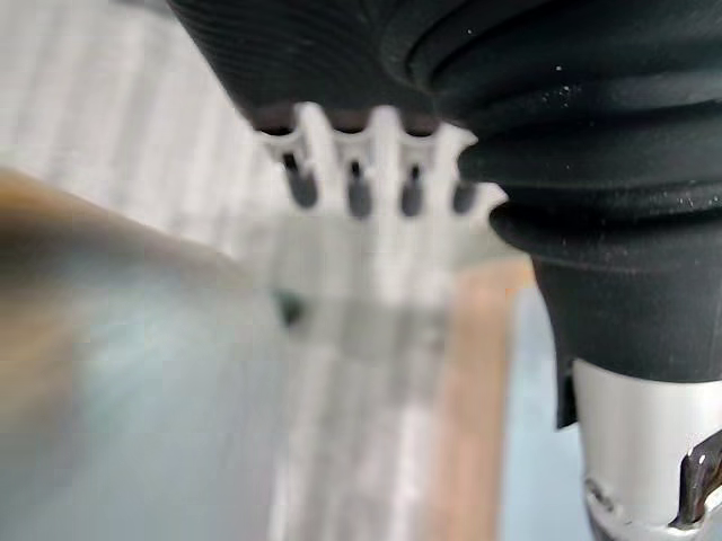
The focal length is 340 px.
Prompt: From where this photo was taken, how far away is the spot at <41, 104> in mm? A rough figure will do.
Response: 454 millimetres

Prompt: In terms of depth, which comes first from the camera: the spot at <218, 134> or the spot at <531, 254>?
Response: the spot at <531, 254>

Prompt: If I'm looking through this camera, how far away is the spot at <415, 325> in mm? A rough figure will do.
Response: 576 millimetres

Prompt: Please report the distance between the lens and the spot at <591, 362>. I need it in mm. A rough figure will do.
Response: 86 millimetres

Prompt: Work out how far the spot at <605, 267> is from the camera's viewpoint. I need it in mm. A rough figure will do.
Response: 62 millimetres

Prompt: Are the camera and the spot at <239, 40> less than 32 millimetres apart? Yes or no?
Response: no

